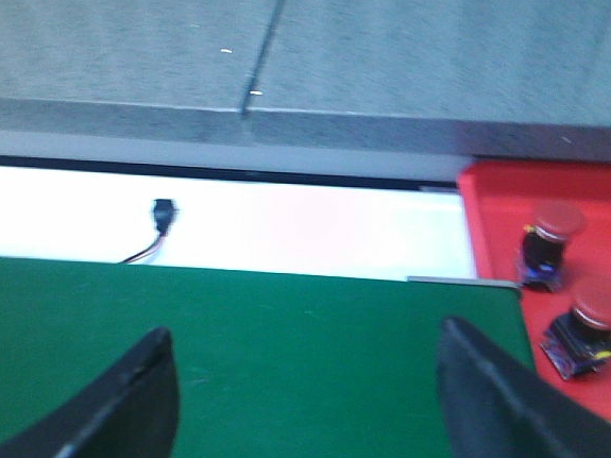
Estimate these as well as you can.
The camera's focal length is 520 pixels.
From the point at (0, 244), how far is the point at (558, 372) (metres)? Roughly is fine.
About 0.50 m.
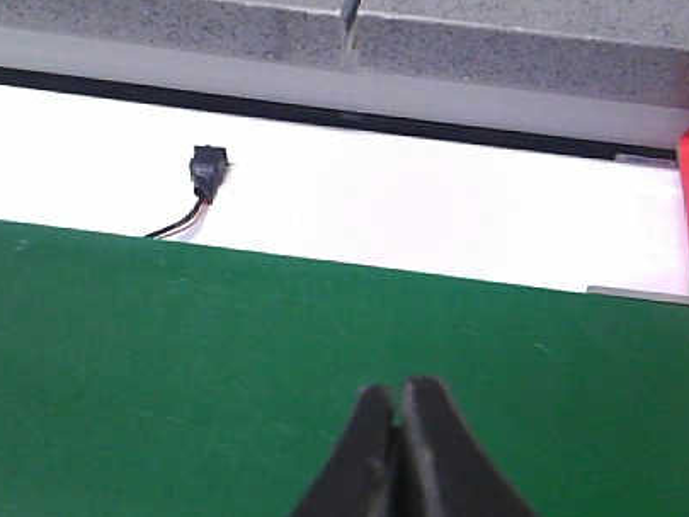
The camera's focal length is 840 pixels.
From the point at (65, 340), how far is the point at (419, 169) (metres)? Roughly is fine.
About 0.25 m.
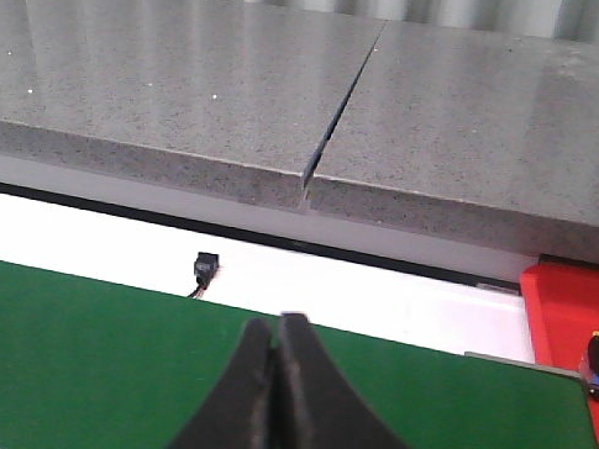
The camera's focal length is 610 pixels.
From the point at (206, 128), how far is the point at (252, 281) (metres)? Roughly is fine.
About 0.17 m.
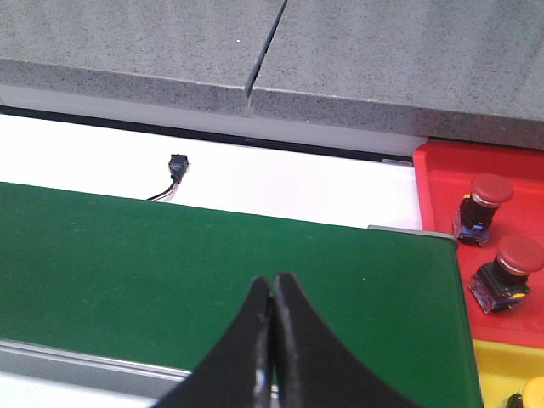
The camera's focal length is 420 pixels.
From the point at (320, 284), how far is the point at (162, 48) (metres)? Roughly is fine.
About 0.38 m.
